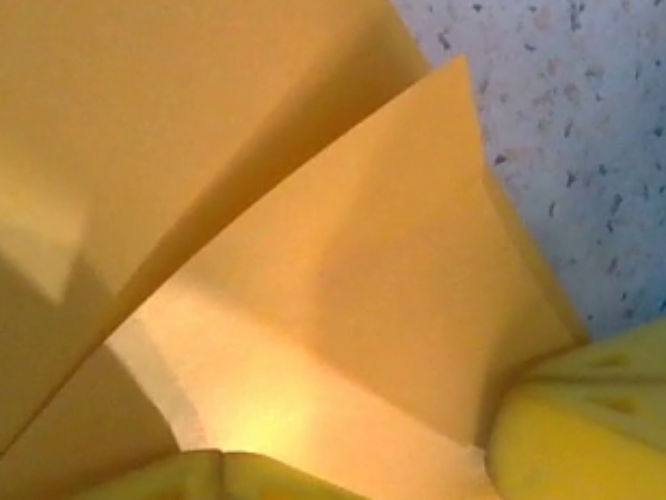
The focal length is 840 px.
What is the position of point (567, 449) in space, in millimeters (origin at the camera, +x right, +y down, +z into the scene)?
(29, 25, 113)

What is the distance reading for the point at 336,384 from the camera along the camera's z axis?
0.342 feet

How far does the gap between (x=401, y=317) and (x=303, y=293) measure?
0.017 m

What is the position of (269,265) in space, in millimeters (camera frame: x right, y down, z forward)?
(-7, 2, 95)

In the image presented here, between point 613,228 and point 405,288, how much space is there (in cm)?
4.8

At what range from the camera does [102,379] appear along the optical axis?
0.084m

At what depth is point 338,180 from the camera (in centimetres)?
9.9

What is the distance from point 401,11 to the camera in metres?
0.106

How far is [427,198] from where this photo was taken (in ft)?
0.359

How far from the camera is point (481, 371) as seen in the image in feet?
0.397

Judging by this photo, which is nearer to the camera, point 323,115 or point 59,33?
point 59,33

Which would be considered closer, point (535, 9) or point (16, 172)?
point (16, 172)

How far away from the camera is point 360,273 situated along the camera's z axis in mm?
104

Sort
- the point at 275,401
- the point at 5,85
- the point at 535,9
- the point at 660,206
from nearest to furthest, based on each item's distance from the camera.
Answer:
the point at 5,85 → the point at 275,401 → the point at 535,9 → the point at 660,206

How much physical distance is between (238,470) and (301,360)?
18 millimetres

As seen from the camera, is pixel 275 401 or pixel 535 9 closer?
pixel 275 401

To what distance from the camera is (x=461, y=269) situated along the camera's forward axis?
0.379 feet

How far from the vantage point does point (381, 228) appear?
0.344 ft

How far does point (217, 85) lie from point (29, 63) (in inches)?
0.84

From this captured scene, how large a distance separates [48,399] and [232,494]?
0.80 inches

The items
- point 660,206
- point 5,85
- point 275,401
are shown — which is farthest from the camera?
point 660,206

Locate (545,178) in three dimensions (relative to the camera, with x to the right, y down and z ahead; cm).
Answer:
(3.1, -1.1, 12.9)
